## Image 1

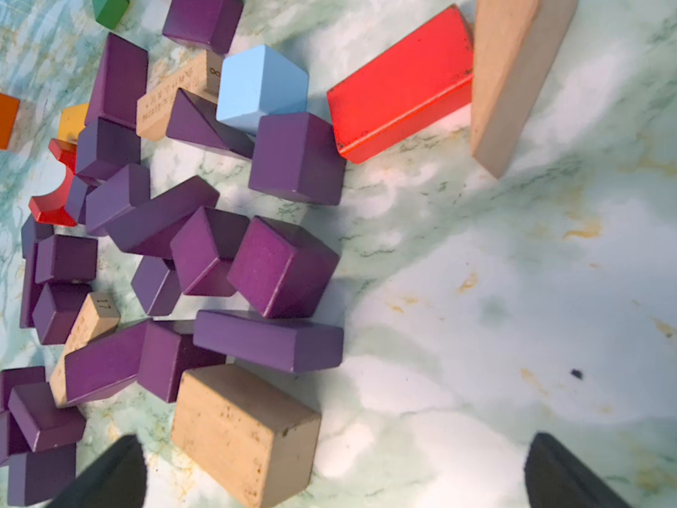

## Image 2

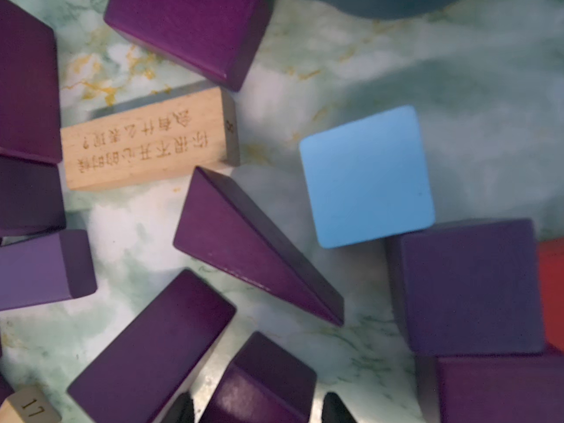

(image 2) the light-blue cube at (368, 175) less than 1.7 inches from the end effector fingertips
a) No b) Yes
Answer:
a
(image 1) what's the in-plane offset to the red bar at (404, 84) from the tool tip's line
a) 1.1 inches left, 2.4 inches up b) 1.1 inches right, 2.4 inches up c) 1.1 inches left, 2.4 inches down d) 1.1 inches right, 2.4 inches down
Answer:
b
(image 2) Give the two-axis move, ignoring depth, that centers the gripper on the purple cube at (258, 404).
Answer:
0.1 inches right, 0.2 inches up
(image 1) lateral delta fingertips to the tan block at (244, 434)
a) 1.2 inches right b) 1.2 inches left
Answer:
b
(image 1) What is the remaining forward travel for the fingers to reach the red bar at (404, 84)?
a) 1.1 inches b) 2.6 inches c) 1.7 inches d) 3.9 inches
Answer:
d
